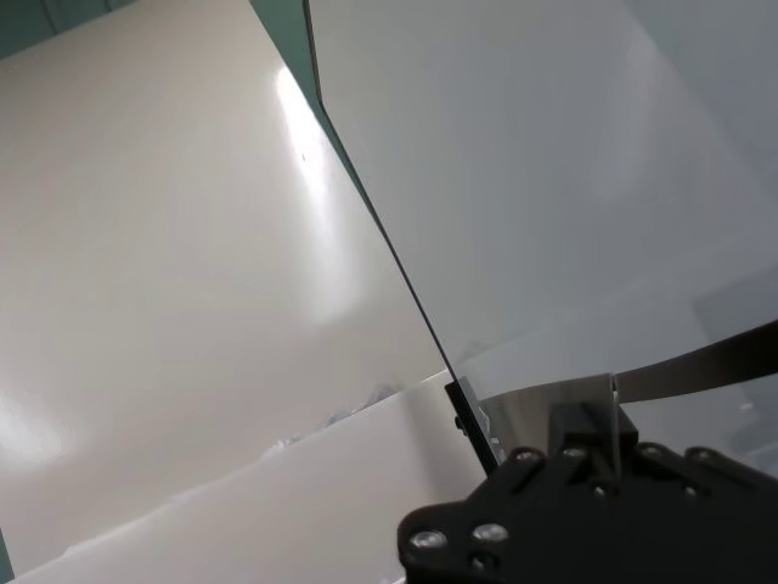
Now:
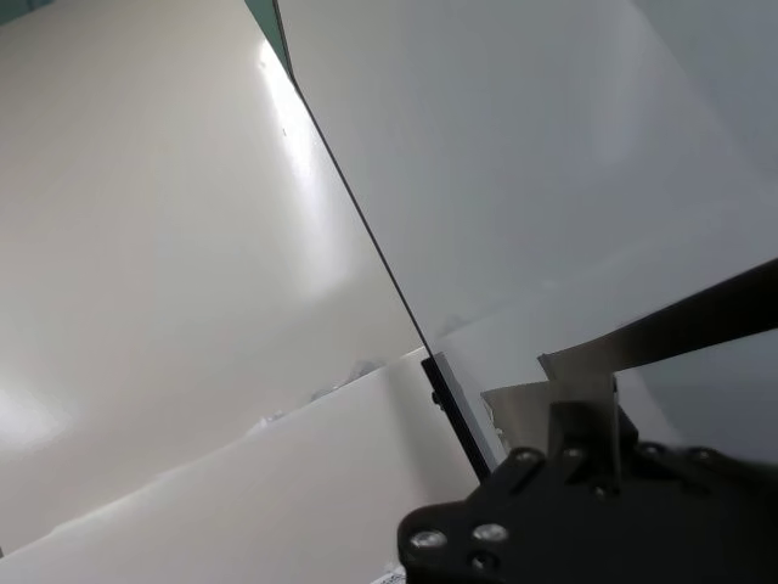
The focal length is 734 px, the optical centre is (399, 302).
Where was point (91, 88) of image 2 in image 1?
[112, 111]
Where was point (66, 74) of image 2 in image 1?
[87, 97]
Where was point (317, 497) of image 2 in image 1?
[335, 521]
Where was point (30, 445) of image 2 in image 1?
[44, 466]
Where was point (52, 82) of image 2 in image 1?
[73, 104]
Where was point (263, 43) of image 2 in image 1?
[281, 67]
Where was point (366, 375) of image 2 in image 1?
[385, 399]
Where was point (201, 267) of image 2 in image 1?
[218, 289]
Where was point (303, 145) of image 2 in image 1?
[321, 170]
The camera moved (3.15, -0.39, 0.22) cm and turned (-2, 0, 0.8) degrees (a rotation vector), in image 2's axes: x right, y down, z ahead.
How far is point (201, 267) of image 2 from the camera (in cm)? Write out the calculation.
Same point in image 1: (218, 289)
Lens distortion: small
Corrected for the turn = (218, 289) rotated by (2, 0, -0.8) degrees = (217, 266)
Parallax in x = 217 − 201 = 16 px
Pixels from centre = 217 − 399 = -182 px
Depth = (focal length × move right − pixels from centre × move ahead) ÷ parallax = (734 × 3.15 − (-182) × 0.22) ÷ 16 = (2312.1 − (-40.04)) ÷ 16 = 2352.14 ÷ 16 = 147.0 cm
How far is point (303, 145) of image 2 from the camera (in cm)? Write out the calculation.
Same point in image 1: (321, 170)
Lens distortion: small
Corrected for the turn = (321, 170) rotated by (2, 0, -0.8) degrees = (318, 144)
Parallax in x = 318 − 303 = 15 px
Pixels from centre = 318 − 399 = -81 px
Depth = (focal length × move right − pixels from centre × move ahead) ÷ parallax = (734 × 3.15 − (-81) × 0.22) ÷ 15 = (2312.1 − (-17.82)) ÷ 15 = 2329.92 ÷ 15 = 155.3 cm
